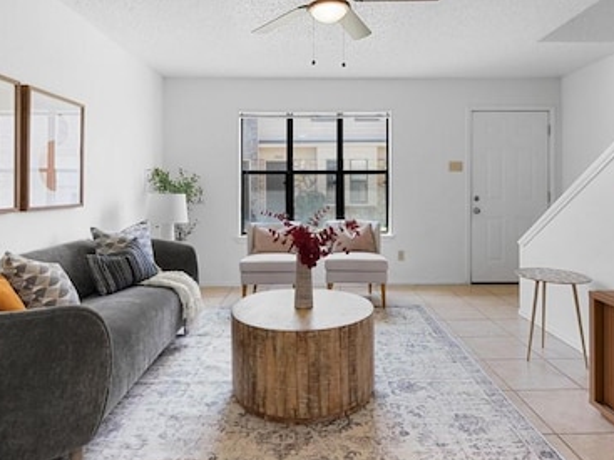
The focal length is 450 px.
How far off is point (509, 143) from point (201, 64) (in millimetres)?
3748

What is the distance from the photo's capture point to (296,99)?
17.7ft

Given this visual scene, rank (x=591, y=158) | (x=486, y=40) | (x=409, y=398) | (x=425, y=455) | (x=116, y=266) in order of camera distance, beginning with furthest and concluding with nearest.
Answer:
(x=591, y=158), (x=486, y=40), (x=116, y=266), (x=409, y=398), (x=425, y=455)

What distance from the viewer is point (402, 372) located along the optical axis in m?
3.04

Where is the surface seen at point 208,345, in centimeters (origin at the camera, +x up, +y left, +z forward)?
(-85, 73, 355)

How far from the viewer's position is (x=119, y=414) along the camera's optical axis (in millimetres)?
2572

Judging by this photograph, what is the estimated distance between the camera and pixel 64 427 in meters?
1.90

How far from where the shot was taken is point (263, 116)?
550 centimetres

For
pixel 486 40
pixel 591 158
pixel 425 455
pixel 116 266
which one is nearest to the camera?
pixel 425 455

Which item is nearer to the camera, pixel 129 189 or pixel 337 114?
pixel 129 189

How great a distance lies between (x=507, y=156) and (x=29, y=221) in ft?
16.4

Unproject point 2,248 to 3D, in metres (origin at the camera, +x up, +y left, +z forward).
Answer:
(-0.09, 1.76, 2.70)

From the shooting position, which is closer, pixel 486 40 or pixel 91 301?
pixel 91 301

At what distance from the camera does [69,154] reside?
3315 mm

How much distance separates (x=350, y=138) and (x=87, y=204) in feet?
10.3

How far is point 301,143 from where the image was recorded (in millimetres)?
5589

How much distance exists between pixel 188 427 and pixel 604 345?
7.17 ft

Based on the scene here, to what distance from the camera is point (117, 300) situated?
2911mm

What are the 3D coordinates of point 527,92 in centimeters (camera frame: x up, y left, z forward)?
(169, -271, 535)

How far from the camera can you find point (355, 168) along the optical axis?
5.63m

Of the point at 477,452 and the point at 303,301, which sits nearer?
the point at 477,452

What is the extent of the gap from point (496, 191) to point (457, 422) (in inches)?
147

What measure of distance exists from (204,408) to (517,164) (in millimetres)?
4601
